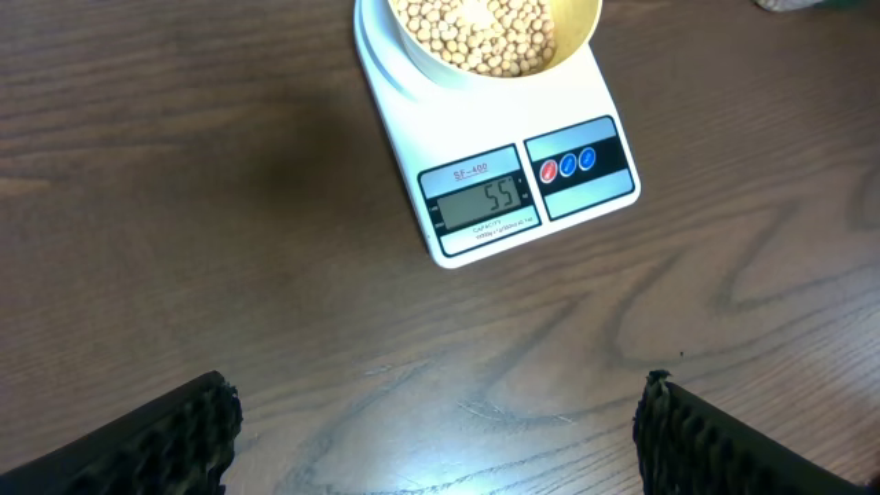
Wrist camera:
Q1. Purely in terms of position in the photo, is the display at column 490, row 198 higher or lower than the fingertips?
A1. Higher.

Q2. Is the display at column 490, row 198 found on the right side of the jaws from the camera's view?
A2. Yep.

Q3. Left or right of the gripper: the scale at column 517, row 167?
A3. Right.

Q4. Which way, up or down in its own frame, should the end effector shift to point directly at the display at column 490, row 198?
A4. Down.

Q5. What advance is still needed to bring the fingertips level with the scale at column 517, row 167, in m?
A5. About 0.207 meters.

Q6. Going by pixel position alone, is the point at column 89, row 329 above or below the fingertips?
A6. Above.

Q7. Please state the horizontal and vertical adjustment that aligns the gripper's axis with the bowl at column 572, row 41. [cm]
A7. 7.1 centimeters to the right / 6.6 centimeters up.

